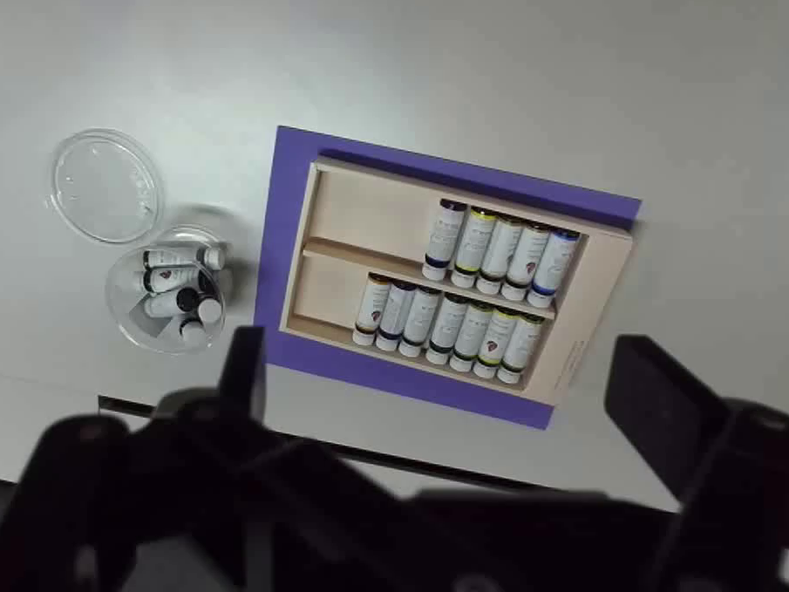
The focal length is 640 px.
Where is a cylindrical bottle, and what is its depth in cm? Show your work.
Position in the image: (451, 214)
Opposite edges: (432, 279), (453, 201)
Apparent size = √((453 − 432)² + (279 − 201)²) = 81 px
Physical size ≈ 7.5 cm
Depth = focal length × physical size ÷ apparent size = 640 × 7.5 ÷ 81 = 59.3 cm
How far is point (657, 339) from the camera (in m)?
0.613
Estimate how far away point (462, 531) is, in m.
0.084
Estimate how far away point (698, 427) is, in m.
0.125
